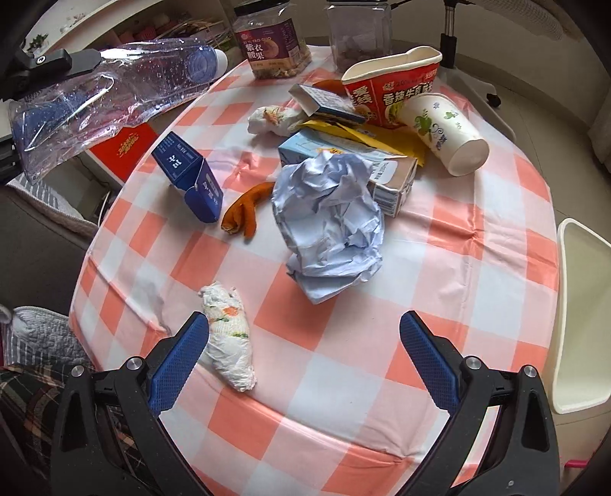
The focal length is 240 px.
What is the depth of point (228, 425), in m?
0.149
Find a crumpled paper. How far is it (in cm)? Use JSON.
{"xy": [328, 224], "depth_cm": 13.8}
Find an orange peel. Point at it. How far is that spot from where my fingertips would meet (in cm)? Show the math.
Where the fingertips would meet: at (307, 314), depth ≈ 12.9 cm
Orange peel: at (244, 211), depth ≈ 21.0 cm
Ahead = object depth − fingertip depth = 21.0 − 12.9 = 8.1 cm
Right of the fingertips ≈ -5.7 cm
Down from the fingertips ≈ -7.1 cm
Distance = √(ahead² + right² + down²) = √(8.1² + (-5.7)² + (-7.1)²) = 12.2 cm
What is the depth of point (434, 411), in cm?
12.5
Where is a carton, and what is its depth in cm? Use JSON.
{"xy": [393, 183], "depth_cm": 16.6}
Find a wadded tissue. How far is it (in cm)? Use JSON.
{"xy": [229, 335], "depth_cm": 15.3}
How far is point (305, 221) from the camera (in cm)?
13.6
